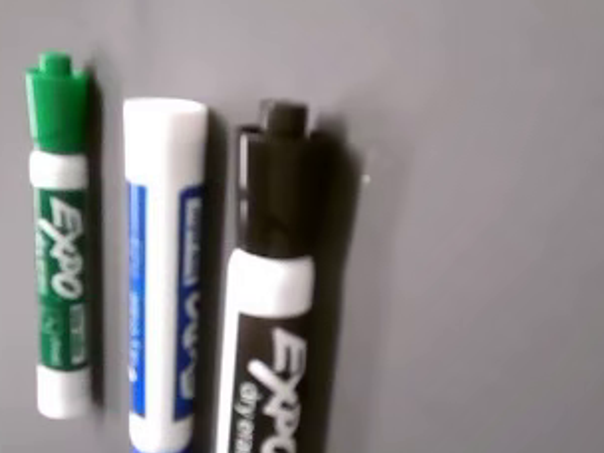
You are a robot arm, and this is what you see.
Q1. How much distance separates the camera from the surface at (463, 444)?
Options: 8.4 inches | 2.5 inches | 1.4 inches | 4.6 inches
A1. 4.6 inches

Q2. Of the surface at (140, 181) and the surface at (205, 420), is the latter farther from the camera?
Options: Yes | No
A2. Yes

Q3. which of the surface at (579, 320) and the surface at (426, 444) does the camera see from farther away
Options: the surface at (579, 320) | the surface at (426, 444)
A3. the surface at (426, 444)

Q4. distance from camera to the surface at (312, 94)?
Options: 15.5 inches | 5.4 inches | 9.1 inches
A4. 5.4 inches

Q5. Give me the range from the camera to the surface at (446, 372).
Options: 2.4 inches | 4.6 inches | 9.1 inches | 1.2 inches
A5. 4.6 inches

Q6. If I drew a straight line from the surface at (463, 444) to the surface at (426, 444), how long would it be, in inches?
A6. 0.4 inches

